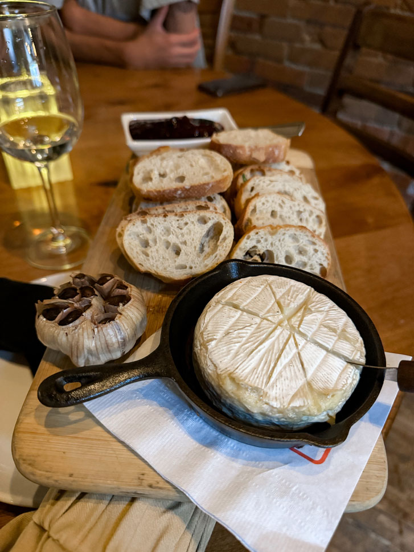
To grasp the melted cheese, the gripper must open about 10.2 cm.
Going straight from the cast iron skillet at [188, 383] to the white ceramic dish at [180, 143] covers 27.0 cm.
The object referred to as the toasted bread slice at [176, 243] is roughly 8.8 cm long.
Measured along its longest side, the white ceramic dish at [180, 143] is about 11.5 cm.
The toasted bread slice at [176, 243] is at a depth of 43.6 cm.
